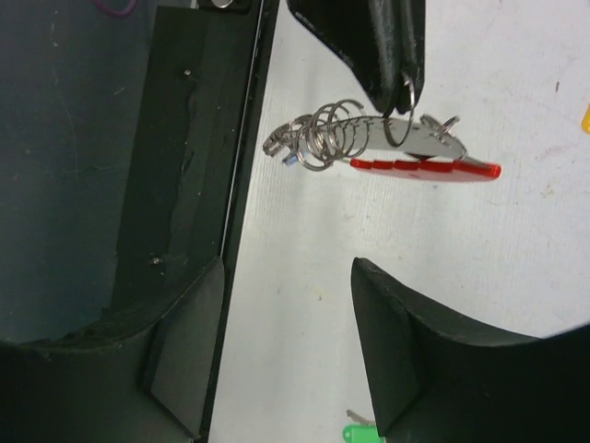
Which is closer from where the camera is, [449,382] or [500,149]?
[449,382]

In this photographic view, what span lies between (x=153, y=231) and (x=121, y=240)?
0.045 meters

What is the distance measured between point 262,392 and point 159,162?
31.0cm

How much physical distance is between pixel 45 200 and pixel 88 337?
1.625ft

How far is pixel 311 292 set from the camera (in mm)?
435

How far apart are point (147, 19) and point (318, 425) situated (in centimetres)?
55.4

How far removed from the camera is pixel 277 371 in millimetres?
433

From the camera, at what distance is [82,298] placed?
0.460 m

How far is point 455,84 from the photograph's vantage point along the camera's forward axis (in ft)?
1.424

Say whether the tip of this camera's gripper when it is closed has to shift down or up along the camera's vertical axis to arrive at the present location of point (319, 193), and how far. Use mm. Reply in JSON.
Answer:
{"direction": "up", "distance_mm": 51}

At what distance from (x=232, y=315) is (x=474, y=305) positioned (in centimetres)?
28.5

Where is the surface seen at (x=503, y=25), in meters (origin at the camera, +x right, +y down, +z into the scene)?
(0.254, -0.235, 0.433)

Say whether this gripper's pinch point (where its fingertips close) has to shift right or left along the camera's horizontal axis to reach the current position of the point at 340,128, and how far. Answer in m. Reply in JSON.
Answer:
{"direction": "right", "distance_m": 0.021}

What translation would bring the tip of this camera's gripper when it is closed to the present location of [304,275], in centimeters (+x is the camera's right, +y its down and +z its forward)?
(1.7, 4.8, 28.8)

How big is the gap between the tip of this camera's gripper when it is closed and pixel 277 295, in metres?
0.299

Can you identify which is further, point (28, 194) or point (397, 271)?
point (28, 194)

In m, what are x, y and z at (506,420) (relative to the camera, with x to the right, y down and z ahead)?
(0.029, 0.028, 0.049)

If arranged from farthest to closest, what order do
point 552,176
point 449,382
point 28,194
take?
point 28,194, point 552,176, point 449,382

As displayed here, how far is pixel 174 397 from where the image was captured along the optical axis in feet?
0.288

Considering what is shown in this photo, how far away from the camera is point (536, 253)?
16.33 inches

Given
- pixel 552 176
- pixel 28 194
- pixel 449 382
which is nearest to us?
pixel 449 382

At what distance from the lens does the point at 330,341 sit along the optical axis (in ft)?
1.410

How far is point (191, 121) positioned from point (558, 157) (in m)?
0.443

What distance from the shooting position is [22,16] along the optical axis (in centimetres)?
49.1

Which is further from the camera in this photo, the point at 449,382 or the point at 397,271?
the point at 397,271

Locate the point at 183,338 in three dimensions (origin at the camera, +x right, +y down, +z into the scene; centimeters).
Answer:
(-2.9, 3.1, 9.5)

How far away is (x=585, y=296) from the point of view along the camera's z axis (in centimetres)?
40.7
